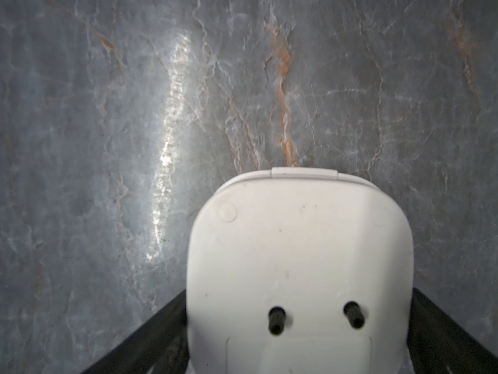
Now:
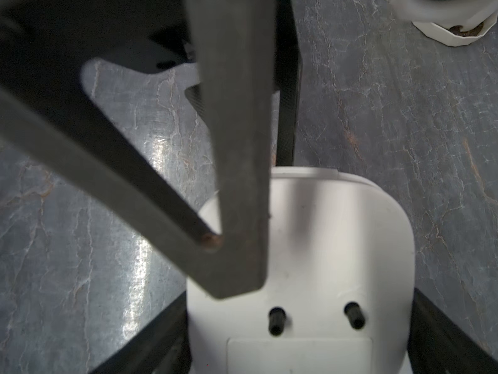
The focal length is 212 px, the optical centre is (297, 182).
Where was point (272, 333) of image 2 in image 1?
moved
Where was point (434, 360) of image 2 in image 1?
on the gripper
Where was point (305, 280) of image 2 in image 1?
moved
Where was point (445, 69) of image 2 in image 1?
out of view
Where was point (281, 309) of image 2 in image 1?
moved
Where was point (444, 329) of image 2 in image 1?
on the gripper
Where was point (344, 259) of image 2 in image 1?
moved
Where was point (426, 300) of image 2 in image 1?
on the gripper
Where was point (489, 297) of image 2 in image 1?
out of view
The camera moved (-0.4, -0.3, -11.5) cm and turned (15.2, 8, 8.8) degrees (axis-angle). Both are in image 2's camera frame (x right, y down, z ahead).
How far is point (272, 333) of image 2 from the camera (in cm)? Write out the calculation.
Match in image 1: it moved, so can't triangulate
Depth: about 7.0 cm
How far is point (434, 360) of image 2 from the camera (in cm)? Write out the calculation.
Match in image 1: it moves with the camera, so can't triangulate
Depth: about 7.4 cm
